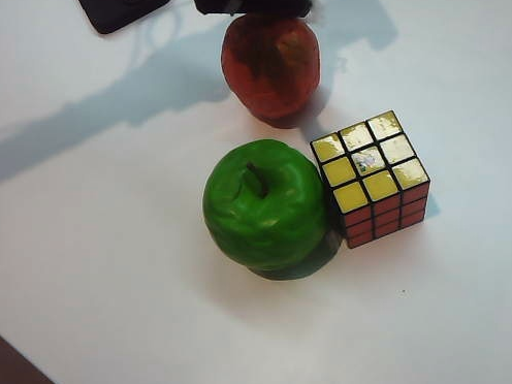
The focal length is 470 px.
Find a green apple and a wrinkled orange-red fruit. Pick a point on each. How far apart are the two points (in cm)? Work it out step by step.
Green apple: pixel (263, 203), depth ≈ 27.6 cm
Wrinkled orange-red fruit: pixel (269, 66), depth ≈ 31.9 cm
Gap across the image ≈ 9.6 cm
Depth gap = 31.9 - 27.6 = 4.3 cm
Straight-line distance = √(gap across the image² + depth gap²) = √(9.6² + 4.3²) = 10.5 cm
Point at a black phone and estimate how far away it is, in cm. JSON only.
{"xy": [120, 0], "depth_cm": 43.6}
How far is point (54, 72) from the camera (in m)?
0.43
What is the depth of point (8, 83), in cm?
42.9
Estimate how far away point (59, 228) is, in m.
0.36
